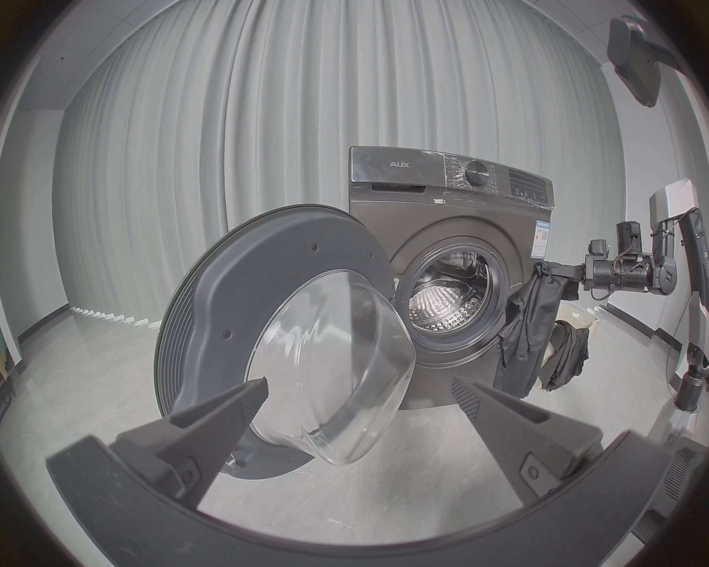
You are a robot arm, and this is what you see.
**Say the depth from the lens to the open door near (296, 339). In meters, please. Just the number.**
0.221

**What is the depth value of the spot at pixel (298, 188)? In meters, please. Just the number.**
0.905

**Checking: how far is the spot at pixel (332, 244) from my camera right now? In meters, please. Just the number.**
0.250

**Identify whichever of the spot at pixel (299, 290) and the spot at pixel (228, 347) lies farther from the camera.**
spot at pixel (299, 290)

